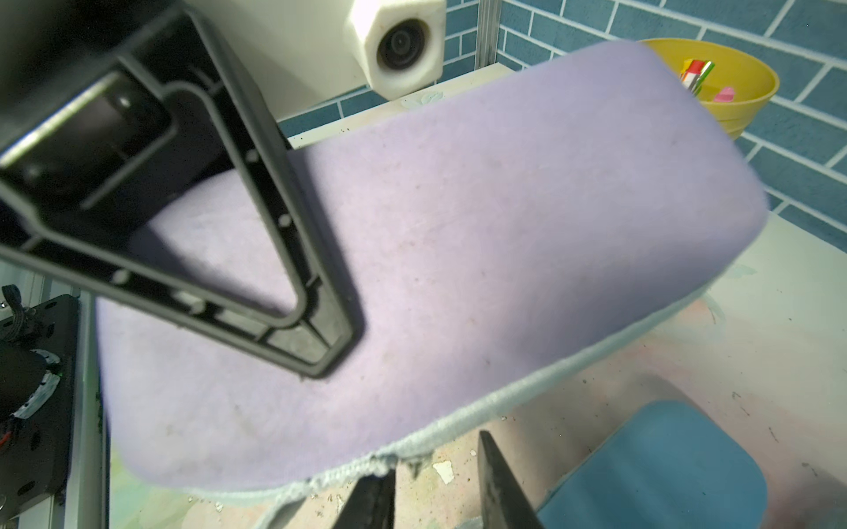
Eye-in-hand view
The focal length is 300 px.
If the cup located at x=724, y=87 and the lilac sleeve located at x=504, y=252 were swept leftward together in the camera's view, which of the lilac sleeve located at x=504, y=252 or the cup located at x=724, y=87 would be at the back, liable to be bumped from behind? -> the cup
If the photo is flipped horizontally, on which side of the cup located at x=724, y=87 would the lilac sleeve located at x=504, y=252 appear: left or right? -> right
Would an on-camera flash light the lilac sleeve located at x=504, y=252 less strongly than the cup located at x=724, y=87? -> no
